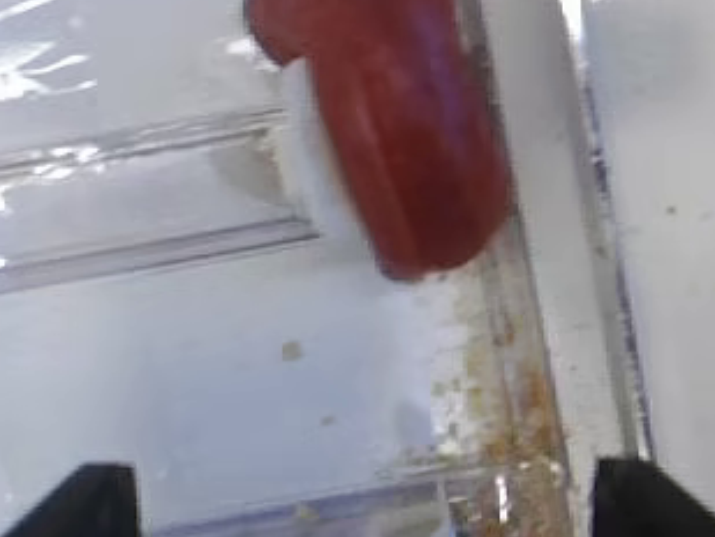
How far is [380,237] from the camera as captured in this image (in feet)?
0.78

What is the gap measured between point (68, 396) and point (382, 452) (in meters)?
0.08

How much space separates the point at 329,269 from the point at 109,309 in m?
0.06

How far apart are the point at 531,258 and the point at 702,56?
6.4cm

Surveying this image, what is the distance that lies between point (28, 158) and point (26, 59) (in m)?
0.03

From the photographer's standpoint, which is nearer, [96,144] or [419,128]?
[419,128]

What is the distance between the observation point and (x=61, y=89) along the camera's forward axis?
28.6 centimetres

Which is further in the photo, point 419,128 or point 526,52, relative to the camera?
point 526,52

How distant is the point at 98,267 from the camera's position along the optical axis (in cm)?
28.9

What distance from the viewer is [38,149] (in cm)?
28.7

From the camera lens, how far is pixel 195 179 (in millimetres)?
287

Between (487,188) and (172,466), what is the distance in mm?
115

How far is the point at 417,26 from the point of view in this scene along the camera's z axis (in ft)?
0.75

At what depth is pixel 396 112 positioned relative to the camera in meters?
0.23

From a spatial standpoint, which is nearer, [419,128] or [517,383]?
[419,128]

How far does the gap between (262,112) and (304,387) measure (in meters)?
0.07

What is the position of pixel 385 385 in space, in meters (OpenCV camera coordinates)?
(0.007, 0.030, 0.291)

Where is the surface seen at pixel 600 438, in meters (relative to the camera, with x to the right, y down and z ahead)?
(0.062, 0.043, 0.289)

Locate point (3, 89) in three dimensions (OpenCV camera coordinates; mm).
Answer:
(-89, -45, 286)

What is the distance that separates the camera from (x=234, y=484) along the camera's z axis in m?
0.29

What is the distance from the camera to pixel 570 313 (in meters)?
0.29
